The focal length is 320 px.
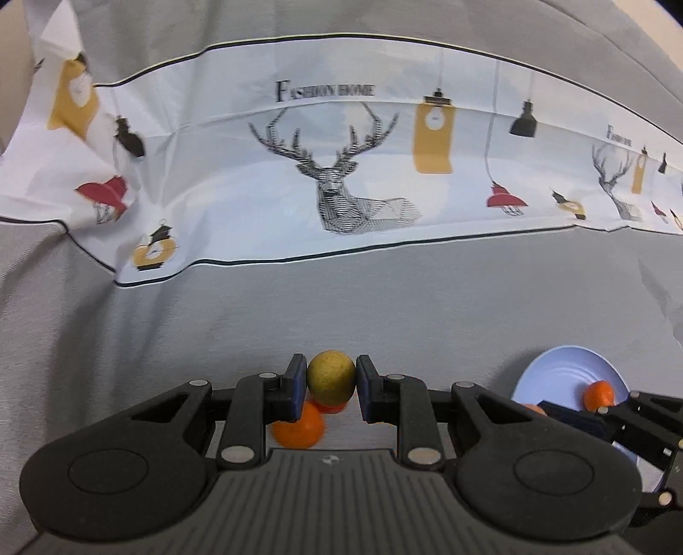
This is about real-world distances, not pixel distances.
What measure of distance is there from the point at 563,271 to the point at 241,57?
0.475m

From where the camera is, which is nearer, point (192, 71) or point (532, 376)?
point (532, 376)

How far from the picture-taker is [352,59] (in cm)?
31.0

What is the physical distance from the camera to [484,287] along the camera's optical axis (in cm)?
32.1

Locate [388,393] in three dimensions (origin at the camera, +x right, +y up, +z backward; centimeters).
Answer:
(1.8, -3.7, -10.3)

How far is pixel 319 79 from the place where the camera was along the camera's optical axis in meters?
0.323

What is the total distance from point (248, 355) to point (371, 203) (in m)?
0.235

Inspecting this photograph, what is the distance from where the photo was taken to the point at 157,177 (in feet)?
1.139

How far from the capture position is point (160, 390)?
0.234m

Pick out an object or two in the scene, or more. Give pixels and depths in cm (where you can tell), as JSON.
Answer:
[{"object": "small yellow fruit", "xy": [331, 382], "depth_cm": 13.6}, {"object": "small orange", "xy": [599, 393]}, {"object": "plate", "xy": [555, 372], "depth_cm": 25.4}]

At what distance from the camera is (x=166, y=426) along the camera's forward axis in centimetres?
6.5

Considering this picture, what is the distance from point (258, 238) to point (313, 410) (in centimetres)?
19.6

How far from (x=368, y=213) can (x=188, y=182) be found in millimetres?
237

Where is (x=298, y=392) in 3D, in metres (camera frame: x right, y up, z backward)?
(-0.013, -0.038, -0.108)

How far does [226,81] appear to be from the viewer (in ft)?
0.959

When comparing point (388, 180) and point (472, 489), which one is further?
point (388, 180)

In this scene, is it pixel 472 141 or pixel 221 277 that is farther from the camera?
pixel 472 141

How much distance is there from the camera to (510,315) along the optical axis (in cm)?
30.3
